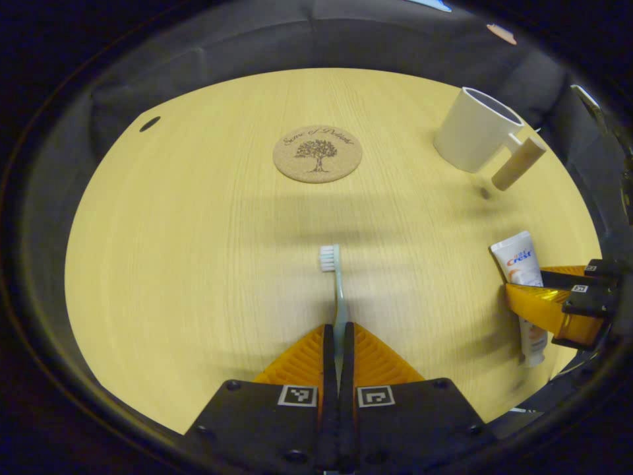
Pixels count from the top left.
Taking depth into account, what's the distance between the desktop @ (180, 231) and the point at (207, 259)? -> about 5.0 centimetres
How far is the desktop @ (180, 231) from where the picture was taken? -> about 18.3 centimetres
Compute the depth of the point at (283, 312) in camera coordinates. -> about 15.4 centimetres
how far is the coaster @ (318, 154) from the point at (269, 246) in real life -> about 11.9 centimetres
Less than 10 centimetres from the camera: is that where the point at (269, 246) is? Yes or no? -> no
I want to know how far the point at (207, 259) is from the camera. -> about 17.2 centimetres
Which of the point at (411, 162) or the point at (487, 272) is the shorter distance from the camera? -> the point at (487, 272)
